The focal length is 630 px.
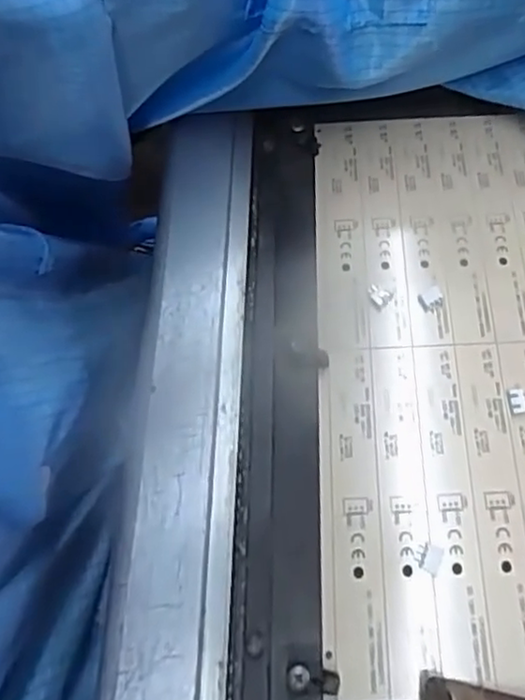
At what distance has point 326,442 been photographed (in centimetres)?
30.5

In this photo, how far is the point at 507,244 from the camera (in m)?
0.311

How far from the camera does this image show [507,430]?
29.3 cm

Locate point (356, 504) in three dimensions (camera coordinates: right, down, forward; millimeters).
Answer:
(43, 60, 298)

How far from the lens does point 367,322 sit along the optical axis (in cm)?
31.3

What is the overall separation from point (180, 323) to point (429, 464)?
0.130 m

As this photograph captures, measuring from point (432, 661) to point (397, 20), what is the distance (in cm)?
25.3

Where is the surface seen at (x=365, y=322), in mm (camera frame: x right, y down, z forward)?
(51, -16, 313)

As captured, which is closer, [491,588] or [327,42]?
[327,42]

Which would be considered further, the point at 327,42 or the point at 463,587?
the point at 463,587

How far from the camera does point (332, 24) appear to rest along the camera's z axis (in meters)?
0.211

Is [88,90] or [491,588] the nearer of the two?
[88,90]

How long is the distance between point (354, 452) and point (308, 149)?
15.7 centimetres

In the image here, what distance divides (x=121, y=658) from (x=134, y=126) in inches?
8.87

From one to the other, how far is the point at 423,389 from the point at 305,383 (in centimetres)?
5.5

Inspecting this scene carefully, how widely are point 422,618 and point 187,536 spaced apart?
10.0 cm

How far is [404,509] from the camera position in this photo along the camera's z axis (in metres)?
0.295

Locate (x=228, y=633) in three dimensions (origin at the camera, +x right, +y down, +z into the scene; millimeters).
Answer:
(-10, 101, 293)

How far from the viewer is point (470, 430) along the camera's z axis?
296mm

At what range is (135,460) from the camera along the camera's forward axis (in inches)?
12.10

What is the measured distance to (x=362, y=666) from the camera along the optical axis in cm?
28.8
